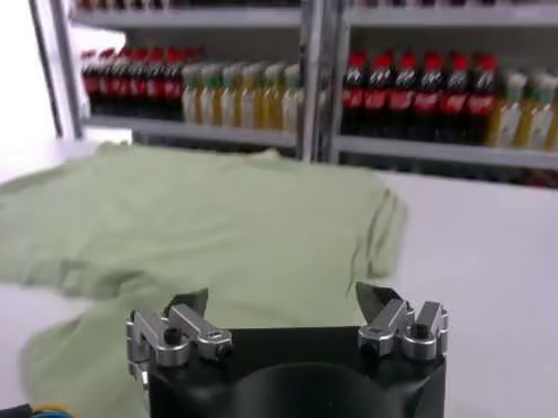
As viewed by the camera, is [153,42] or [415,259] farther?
[153,42]

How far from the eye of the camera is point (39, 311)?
0.901 ft

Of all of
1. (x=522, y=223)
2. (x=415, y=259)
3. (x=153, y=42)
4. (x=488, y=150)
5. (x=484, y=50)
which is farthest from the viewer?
(x=153, y=42)

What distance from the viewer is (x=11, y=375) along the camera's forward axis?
0.751 ft

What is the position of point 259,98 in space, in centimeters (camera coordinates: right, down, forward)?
(-4.4, -24.8, 84.7)

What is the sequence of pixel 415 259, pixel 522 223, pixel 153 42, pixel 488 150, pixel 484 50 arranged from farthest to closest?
1. pixel 153 42
2. pixel 484 50
3. pixel 488 150
4. pixel 522 223
5. pixel 415 259

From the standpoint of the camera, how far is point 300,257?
0.350 m

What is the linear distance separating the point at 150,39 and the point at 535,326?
109.9 cm

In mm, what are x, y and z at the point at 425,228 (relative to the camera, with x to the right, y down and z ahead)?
(153, 21, 394)

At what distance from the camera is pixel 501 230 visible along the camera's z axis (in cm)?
39.5

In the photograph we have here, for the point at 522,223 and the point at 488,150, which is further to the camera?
the point at 488,150

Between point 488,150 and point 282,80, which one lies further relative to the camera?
point 282,80

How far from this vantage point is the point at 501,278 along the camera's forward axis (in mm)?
326

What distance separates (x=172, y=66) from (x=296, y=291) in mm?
796

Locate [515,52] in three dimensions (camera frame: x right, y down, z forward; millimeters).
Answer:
(543, -359, 869)

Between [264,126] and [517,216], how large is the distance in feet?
1.884

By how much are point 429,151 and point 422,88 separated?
0.427ft

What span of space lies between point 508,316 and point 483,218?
15.5cm

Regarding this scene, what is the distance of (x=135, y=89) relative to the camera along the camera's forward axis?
0.959 m

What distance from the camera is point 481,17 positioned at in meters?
0.704

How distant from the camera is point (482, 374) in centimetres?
24.1

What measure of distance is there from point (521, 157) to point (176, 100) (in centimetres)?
78.2

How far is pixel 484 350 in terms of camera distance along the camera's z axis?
25.7cm
